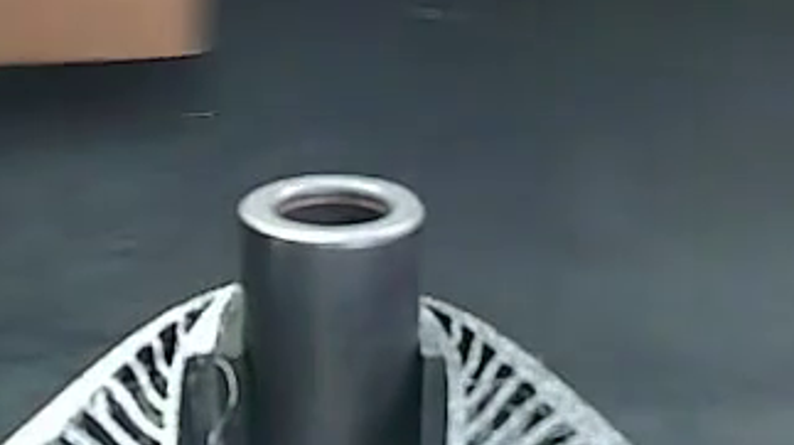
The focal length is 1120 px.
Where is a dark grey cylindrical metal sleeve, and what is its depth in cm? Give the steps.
Position in the image: (333, 242)
Edge pixels: (247, 361), (419, 361)
Size in the image = 419 - 247 = 172 px
Physical size ~ 1.9 cm
Depth = focal length * physical size / size in the image = 1120 * 1.9 / 172 = 12.4 cm
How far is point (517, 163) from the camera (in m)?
0.330
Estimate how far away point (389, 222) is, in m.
0.122
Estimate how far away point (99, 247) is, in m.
0.297
